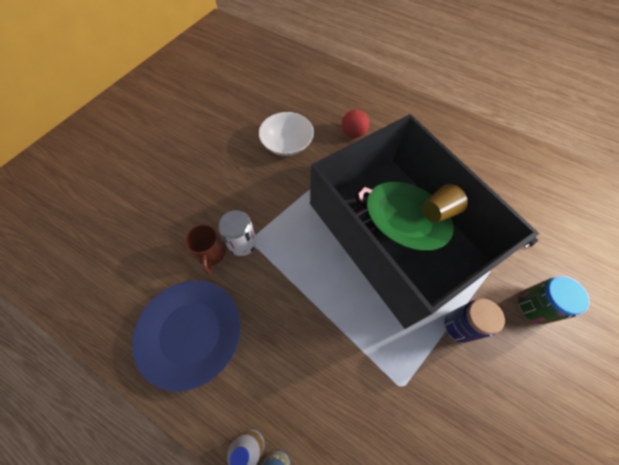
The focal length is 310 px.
> The jar @ (553, 300) is how far from the camera (metres)?
0.636
> If I'm looking through this camera, how far away is the bowl @ (286, 133) (metres)?
0.961
> What is the depth value of the mug @ (203, 242) (metres)?
0.792
> For this image, determine the depth of the plate @ (407, 216). [metres]
0.745
> what depth is the point at (423, 325) at
[metres]
0.712
> Which of the point at (44, 335) and the point at (349, 249) is at the front, depth-wise?
point at (349, 249)
